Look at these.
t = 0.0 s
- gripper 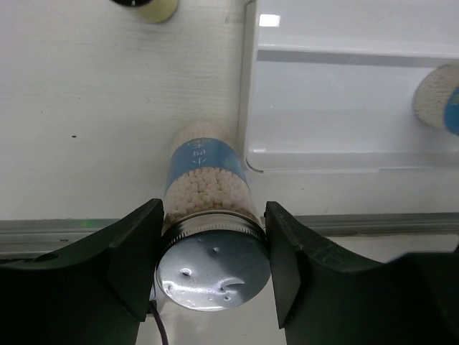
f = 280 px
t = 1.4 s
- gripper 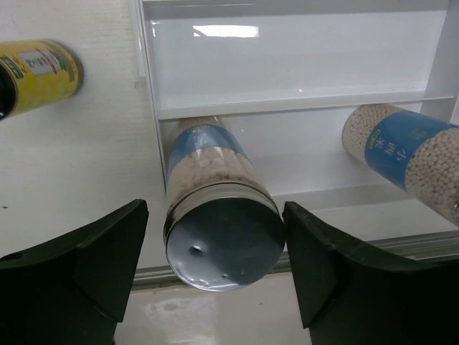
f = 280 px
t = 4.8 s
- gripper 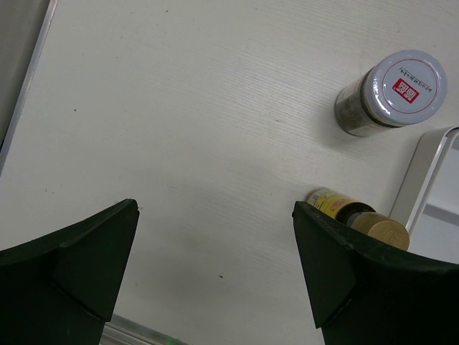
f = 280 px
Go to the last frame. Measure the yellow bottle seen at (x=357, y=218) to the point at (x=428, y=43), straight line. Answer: Taking depth into account, the yellow bottle seen at (x=357, y=218) and the point at (x=428, y=43) are 252 millimetres apart.
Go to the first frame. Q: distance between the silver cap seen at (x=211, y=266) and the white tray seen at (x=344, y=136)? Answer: Straight-line distance, the silver cap seen at (x=211, y=266) to the white tray seen at (x=344, y=136): 224 millimetres.
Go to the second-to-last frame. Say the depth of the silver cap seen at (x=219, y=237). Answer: The distance between the camera and the silver cap seen at (x=219, y=237) comes out to 127 millimetres.
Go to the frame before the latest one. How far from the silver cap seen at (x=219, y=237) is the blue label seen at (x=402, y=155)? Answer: Taking depth into account, the blue label seen at (x=402, y=155) and the silver cap seen at (x=219, y=237) are 165 millimetres apart.
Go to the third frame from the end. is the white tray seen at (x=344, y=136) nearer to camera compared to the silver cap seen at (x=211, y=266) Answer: no
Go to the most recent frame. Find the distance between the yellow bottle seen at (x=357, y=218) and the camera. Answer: The yellow bottle seen at (x=357, y=218) has a depth from the camera of 202 millimetres.
